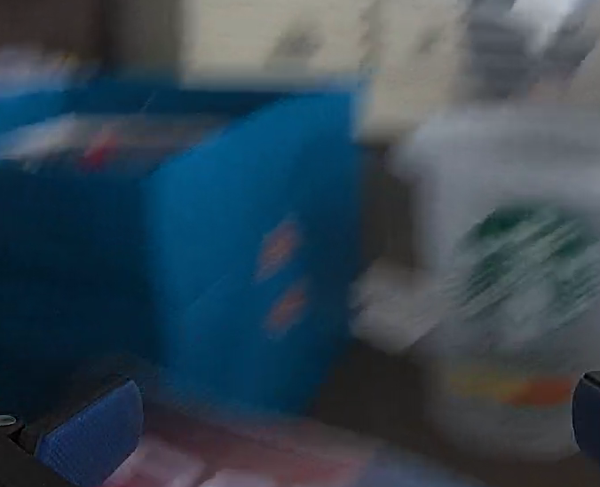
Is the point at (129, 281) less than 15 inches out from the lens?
Yes.
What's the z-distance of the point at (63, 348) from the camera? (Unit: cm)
I'd estimate 23.9 centimeters.
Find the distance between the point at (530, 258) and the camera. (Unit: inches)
Estimated at 11.4 inches.
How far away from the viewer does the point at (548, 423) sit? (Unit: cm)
Approximately 32.8 centimeters.
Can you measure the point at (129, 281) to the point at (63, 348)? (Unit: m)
That's roughly 0.046 meters.
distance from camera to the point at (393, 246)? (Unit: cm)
56.2 centimeters from the camera.
